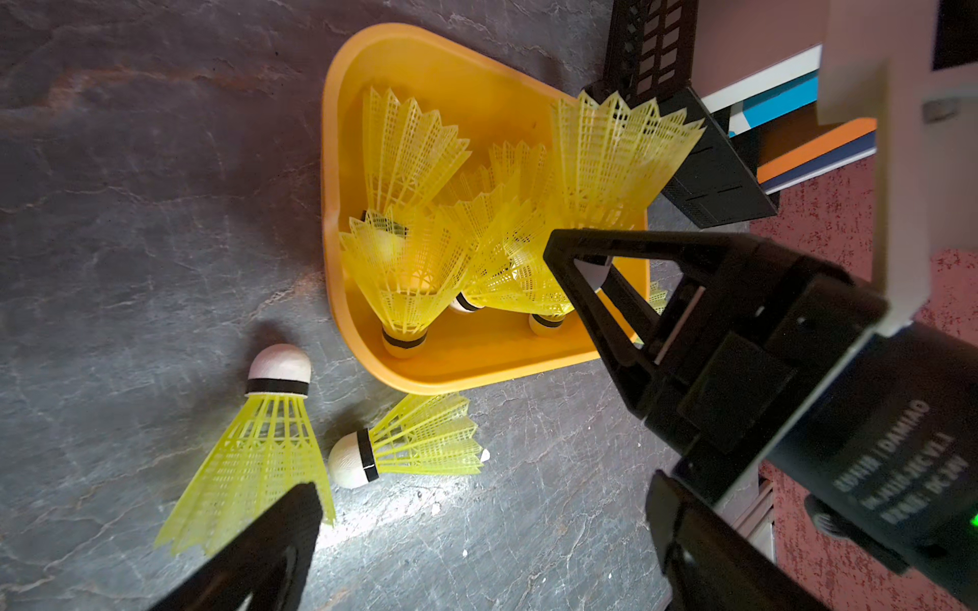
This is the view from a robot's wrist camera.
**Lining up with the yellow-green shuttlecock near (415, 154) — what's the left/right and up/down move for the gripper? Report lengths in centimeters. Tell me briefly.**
Adjust 3.5 centimetres to the left and 7.2 centimetres up.

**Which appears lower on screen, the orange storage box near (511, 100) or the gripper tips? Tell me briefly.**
In the photo, the gripper tips appear lower than the orange storage box near (511, 100).

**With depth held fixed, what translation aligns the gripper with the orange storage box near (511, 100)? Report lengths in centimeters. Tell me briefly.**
Roughly 1.7 centimetres to the right and 9.7 centimetres up.

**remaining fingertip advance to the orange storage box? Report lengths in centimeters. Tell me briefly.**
18.1 centimetres.

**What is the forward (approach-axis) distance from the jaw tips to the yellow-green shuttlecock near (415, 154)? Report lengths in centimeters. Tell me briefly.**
Roughly 12.7 centimetres ahead of the tips.

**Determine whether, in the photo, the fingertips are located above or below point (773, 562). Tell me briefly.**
The fingertips appear above point (773, 562) in the photo.

